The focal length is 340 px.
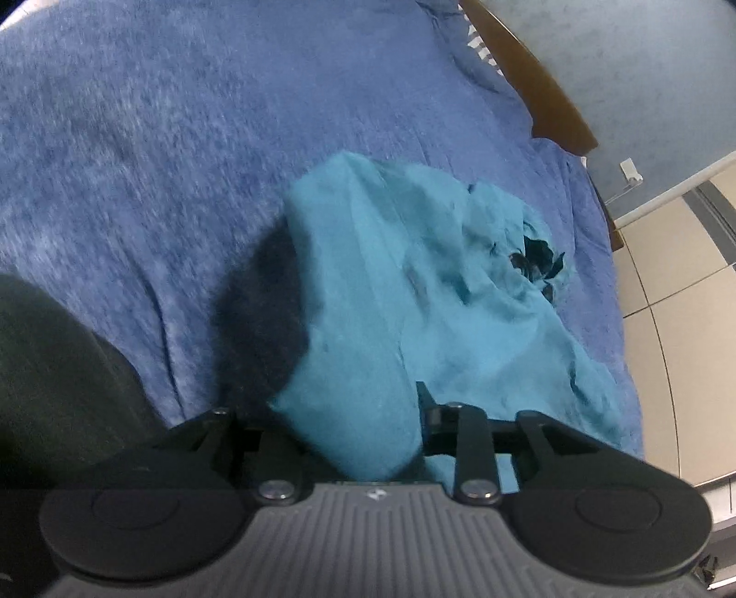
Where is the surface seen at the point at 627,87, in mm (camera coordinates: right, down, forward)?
(1545, -1365, 1302)

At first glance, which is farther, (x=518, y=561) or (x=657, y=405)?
(x=657, y=405)

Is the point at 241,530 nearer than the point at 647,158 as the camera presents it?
Yes

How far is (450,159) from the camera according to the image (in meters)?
0.588

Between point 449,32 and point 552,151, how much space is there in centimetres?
80.1

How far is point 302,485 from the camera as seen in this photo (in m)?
0.064

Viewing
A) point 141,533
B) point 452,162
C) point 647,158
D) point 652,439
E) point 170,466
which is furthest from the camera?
point 647,158

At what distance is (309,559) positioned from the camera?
0.144ft

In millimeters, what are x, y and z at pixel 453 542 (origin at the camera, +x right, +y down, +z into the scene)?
(14, 40, 49)

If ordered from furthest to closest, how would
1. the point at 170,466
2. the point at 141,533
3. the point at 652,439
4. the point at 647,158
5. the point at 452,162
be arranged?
the point at 647,158, the point at 652,439, the point at 452,162, the point at 170,466, the point at 141,533

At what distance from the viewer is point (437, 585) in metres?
0.040

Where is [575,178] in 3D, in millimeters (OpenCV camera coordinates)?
(1012, -667, 1417)

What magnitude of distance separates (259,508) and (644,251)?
7.665 ft

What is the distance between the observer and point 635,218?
1.791m

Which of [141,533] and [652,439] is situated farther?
[652,439]

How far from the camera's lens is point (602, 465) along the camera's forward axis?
60 mm

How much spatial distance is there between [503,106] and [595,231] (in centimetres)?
78.4

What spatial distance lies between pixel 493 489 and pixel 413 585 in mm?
28

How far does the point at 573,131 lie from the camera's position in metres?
1.597

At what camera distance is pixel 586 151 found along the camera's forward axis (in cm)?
165.7

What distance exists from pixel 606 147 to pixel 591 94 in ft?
1.182

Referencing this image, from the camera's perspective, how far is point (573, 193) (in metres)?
1.345
